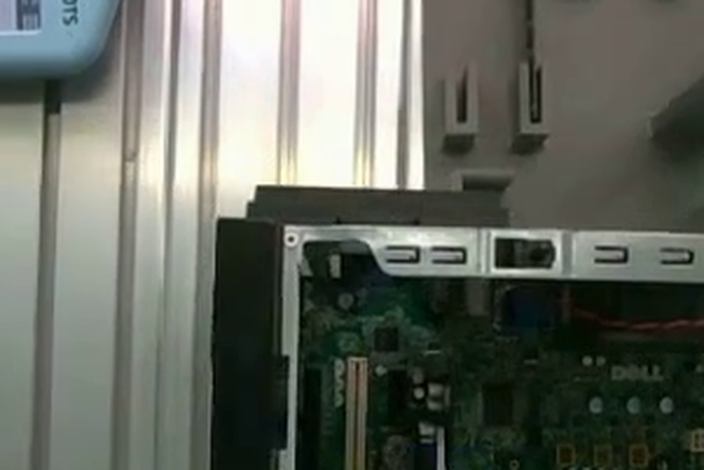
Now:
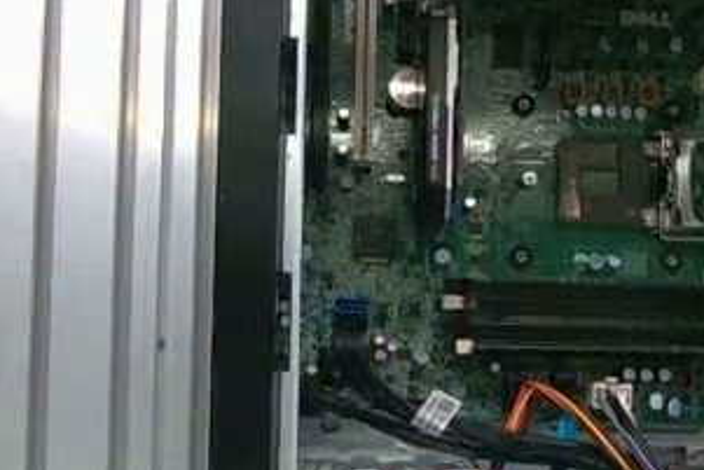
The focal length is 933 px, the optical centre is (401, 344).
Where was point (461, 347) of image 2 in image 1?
out of view
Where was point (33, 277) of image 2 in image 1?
out of view
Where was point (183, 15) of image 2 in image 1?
[173, 364]
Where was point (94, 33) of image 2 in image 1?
[84, 384]
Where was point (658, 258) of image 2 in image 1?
out of view
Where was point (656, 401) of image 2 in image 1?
out of view
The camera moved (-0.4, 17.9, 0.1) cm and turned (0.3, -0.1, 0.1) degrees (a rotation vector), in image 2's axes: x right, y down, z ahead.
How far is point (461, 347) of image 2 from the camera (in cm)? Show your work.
In image 1: out of view, so can't triangulate
Depth by eye: about 42.8 cm
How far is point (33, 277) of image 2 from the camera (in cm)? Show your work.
In image 1: out of view, so can't triangulate
Depth by eye: about 45.8 cm
